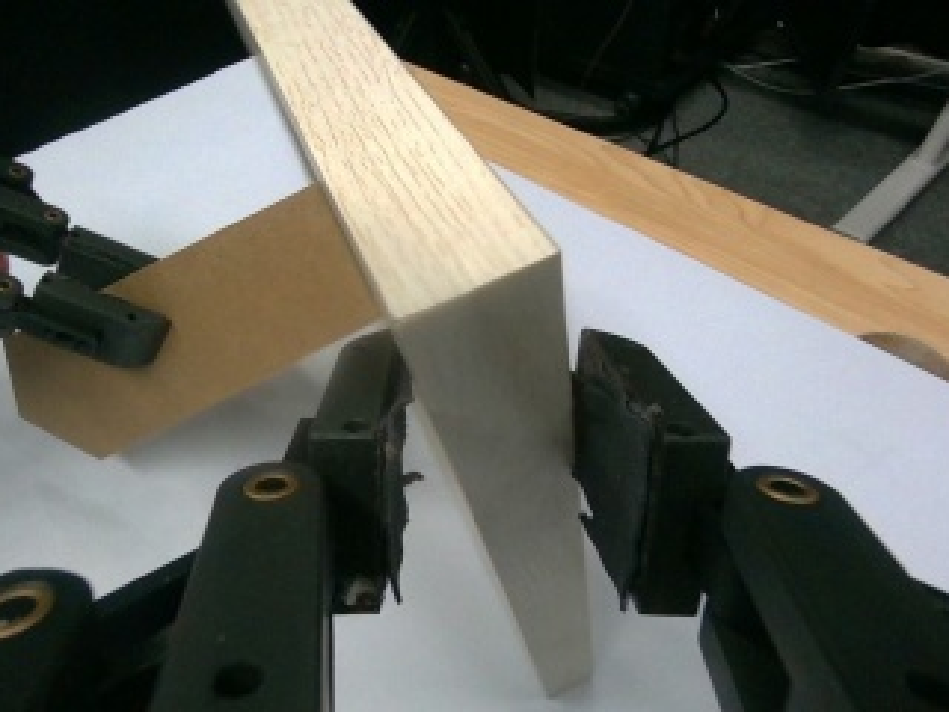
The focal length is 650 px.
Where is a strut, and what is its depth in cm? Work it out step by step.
Position in the image: (229, 324)
Opposite edges: (152, 264), (219, 399)
Size in pixels = √((219 − 152)² + (399 − 264)²) = 151 px
Physical size ≈ 5.2 cm
Distance from the camera = focal length × physical size ÷ size in pixels = 650 × 5.2 ÷ 151 = 22.4 cm
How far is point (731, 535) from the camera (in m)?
0.067
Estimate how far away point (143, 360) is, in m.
0.220
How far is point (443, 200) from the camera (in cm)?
8.0
